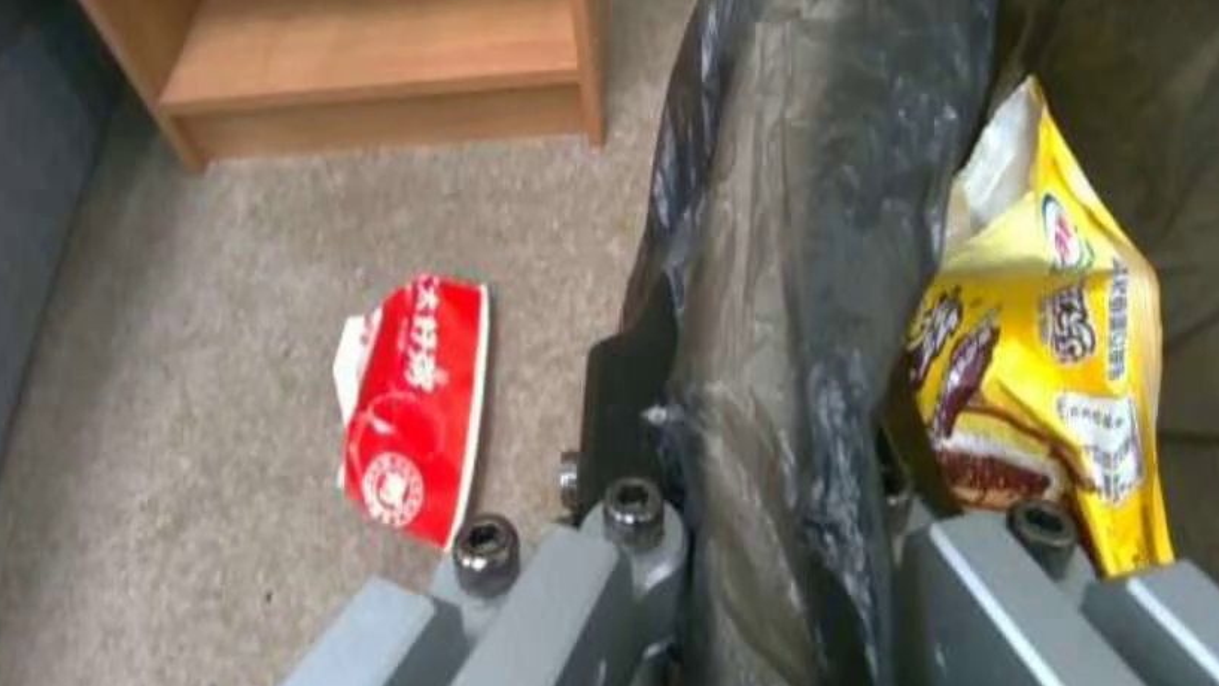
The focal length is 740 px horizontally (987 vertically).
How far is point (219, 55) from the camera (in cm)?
67.6
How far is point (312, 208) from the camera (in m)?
0.68
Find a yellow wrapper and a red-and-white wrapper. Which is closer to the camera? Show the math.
Yellow wrapper: pixel (1037, 333), depth ≈ 23.2 cm
Red-and-white wrapper: pixel (412, 363), depth ≈ 54.5 cm
Depths: 23.2 < 54.5
Closer to the camera: yellow wrapper
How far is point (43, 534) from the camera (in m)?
0.56
